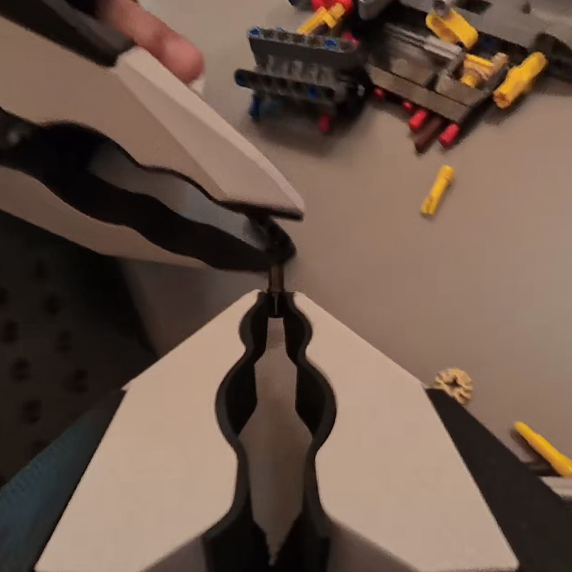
From the viewpoint of this shot, is the spot at pixel [293, 495] under 30 cm away?
a) No
b) Yes
Answer:
b
From the viewpoint of this shot, is the spot at pixel [241, 184] under 8.2 cm away?
a) Yes
b) No
Answer:
b
From the viewpoint of this shot, is the spot at pixel [98, 37] under 7 cm away?
a) Yes
b) No
Answer:
b
From the viewpoint of this shot, is the spot at pixel [560, 337] under 20 cm away?
a) No
b) Yes
Answer:
b
